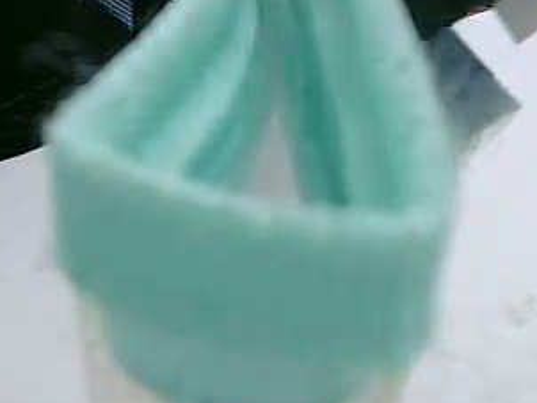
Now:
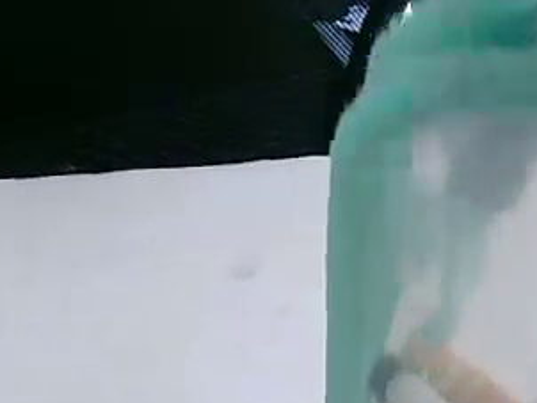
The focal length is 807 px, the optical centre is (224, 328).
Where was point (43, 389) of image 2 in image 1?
out of view
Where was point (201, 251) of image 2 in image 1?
out of view
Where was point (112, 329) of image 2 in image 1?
out of view
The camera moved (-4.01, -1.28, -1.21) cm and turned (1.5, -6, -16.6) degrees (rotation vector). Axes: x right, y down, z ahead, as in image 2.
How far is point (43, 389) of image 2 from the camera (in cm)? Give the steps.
Match in image 1: out of view, so can't triangulate
Estimated depth ≈ 31.6 cm
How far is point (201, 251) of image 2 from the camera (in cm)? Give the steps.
Match in image 1: out of view, so can't triangulate
Estimated depth ≈ 38.3 cm
